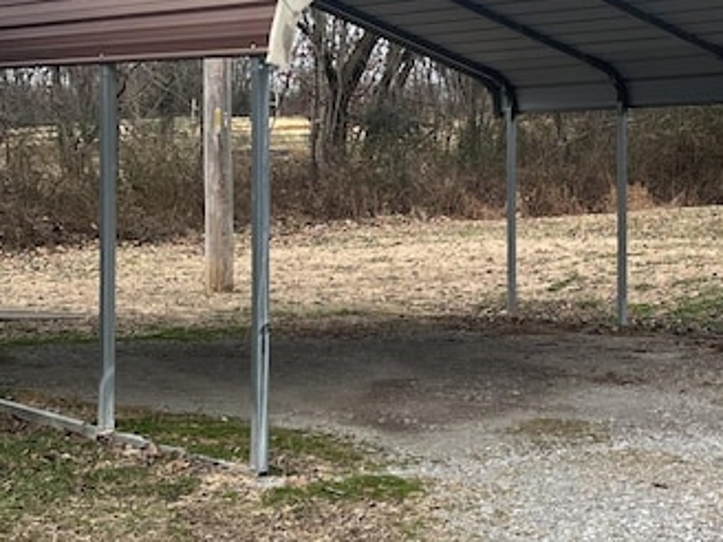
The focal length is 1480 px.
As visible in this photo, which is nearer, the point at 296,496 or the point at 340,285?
the point at 296,496

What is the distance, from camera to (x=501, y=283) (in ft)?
47.3

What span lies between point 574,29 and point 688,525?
565 centimetres

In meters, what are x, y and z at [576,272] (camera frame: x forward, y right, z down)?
(15.06, 2.19, 0.01)

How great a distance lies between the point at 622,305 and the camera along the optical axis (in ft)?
36.7

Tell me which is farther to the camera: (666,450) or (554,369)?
(554,369)

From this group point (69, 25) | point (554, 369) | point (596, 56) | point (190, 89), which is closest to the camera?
point (69, 25)

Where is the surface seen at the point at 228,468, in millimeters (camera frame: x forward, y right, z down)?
(6229, -548, 816)

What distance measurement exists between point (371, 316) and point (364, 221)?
9.56m

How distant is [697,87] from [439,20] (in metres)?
1.96

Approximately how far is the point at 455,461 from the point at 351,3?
15.5 feet

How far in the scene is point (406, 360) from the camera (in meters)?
9.62

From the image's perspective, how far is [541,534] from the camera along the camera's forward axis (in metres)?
5.16

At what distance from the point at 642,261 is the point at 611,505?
32.9 feet

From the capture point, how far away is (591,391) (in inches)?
323

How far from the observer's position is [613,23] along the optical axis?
9948 mm

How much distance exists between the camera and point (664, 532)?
5114 mm

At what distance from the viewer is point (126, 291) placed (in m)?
14.4

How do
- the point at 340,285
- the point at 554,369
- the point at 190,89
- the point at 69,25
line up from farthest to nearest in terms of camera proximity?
the point at 190,89, the point at 340,285, the point at 554,369, the point at 69,25

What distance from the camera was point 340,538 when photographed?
518 cm

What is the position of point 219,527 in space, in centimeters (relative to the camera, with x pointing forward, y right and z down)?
(533, -50, 91)

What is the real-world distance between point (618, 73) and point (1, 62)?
17.4ft

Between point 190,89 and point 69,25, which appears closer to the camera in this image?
point 69,25
